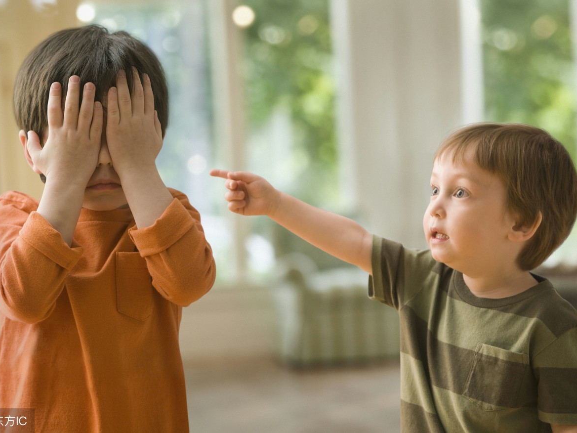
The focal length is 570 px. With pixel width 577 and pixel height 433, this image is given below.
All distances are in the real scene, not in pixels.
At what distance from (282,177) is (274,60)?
0.97 metres

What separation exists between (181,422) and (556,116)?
17.0 feet

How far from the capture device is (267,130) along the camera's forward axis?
471cm

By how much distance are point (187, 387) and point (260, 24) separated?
2.93m

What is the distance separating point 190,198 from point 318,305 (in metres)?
1.39

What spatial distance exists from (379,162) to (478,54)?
1374mm

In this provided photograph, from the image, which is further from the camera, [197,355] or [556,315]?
[197,355]

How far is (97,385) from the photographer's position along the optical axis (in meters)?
0.82

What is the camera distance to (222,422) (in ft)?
8.72

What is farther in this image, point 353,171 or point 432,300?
point 353,171

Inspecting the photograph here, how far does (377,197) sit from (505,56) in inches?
69.4

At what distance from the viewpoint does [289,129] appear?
4.77 meters

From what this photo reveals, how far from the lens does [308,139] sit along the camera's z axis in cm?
480

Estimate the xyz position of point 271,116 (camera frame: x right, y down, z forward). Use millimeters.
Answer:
(-141, -831, 4719)

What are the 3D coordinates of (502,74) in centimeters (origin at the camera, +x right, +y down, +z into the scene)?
(191, -127, 509)

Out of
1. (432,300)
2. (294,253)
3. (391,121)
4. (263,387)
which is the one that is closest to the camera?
(432,300)

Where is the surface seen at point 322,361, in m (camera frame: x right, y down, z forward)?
(0.23, 0.95, 3.74)

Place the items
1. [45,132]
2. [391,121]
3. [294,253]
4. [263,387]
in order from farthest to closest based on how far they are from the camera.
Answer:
[391,121] > [294,253] > [263,387] > [45,132]

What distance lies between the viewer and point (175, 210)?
809mm

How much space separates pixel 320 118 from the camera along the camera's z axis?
15.8 ft

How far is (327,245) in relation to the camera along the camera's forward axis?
104cm

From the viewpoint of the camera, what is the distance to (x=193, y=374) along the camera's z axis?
3.68 meters
